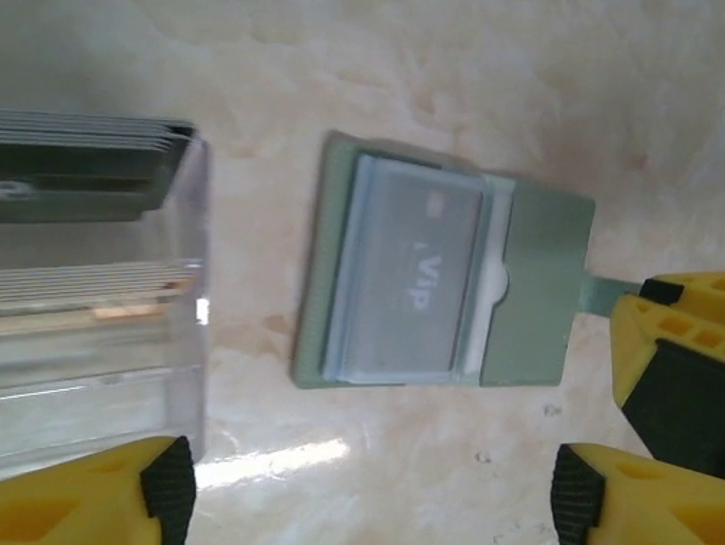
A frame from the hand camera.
the credit card seen at (408, 272) depth estimate (inches):
9.6
viewer distance to point (598, 474) (inches):
3.0
relative depth the card holder seen at (544, 285) wrt point (60, 193) (inches):
5.8
depth of point (566, 491) (inches):
3.5
